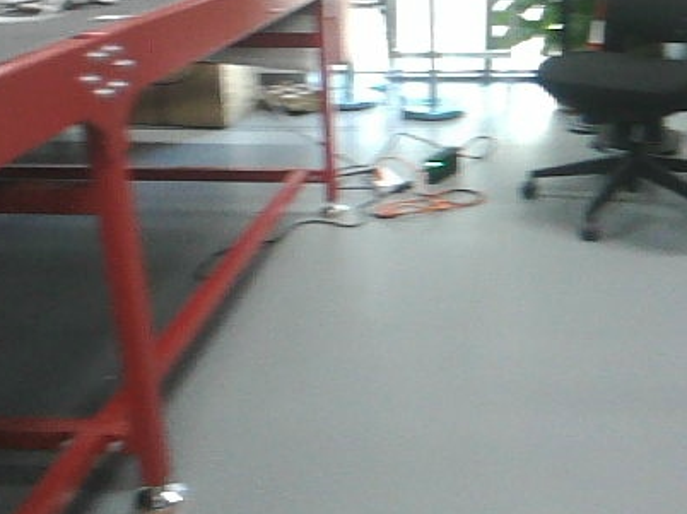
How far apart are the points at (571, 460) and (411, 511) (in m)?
0.328
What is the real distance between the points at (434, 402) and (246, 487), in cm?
44.2
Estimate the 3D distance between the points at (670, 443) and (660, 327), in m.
0.479
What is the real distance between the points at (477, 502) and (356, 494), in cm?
21.5
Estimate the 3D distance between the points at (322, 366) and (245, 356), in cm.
19.3
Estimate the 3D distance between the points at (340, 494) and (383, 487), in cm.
7.6
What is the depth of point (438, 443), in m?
1.606
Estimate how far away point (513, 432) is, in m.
1.630
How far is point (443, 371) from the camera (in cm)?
187.1
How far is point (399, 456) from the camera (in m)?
1.586
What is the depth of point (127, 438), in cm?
138.9
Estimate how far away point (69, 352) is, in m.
1.958
